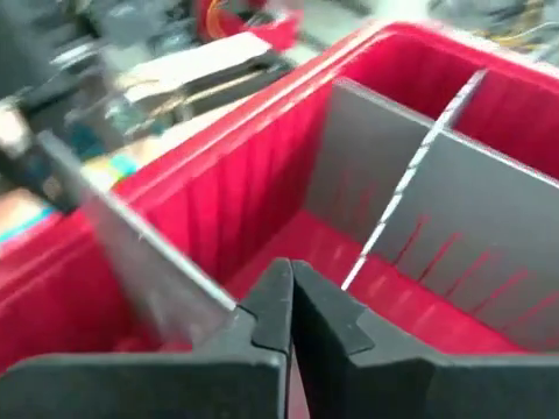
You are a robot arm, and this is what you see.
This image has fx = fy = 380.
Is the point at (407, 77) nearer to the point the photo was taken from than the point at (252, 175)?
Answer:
No
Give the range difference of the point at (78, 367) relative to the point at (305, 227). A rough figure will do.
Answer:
-0.39 m
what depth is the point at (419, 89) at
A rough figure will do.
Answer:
0.39 m
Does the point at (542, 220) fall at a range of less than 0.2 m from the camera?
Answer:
No
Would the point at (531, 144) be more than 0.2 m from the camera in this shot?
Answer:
Yes
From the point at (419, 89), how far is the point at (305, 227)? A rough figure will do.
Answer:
0.18 m
